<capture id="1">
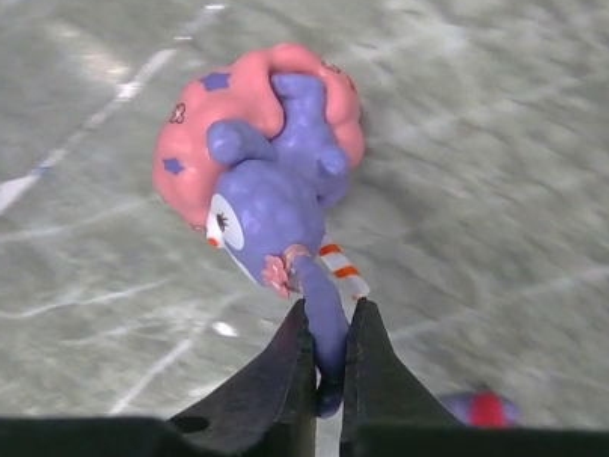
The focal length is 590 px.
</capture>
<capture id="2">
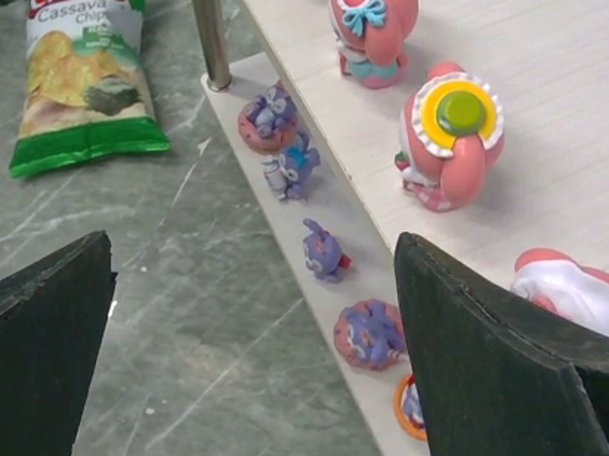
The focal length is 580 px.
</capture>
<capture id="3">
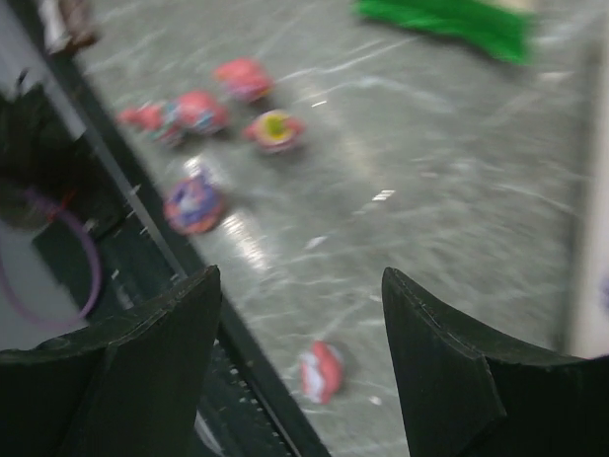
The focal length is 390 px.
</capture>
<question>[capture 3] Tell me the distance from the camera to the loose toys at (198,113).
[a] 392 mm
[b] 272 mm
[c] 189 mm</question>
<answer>a</answer>
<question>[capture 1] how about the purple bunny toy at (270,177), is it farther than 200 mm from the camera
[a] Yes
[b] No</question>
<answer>b</answer>
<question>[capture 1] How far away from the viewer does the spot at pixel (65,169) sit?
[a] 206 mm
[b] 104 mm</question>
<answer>a</answer>
